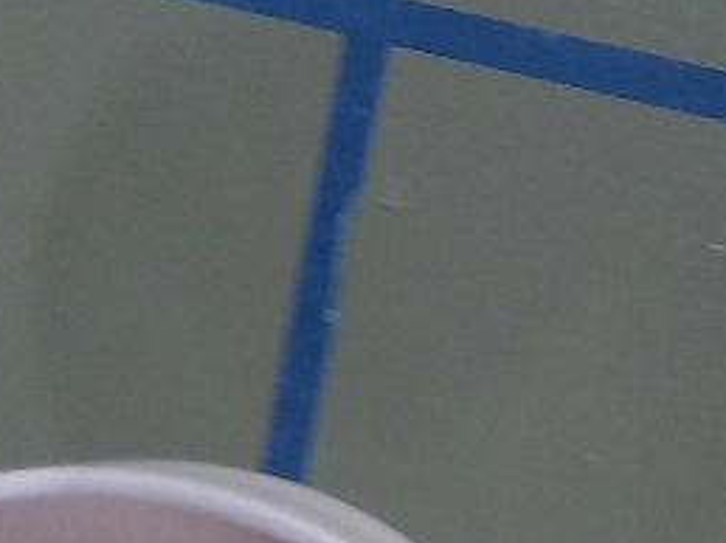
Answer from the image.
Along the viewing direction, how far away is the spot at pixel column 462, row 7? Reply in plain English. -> 26.4 cm from the camera.
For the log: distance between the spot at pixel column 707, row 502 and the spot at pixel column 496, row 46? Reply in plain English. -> That's roughly 10.3 cm.
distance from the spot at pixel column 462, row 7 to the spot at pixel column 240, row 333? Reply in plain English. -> Just about 8.3 cm.
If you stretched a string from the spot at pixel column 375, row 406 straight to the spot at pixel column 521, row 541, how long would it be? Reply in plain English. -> About 4.2 cm.
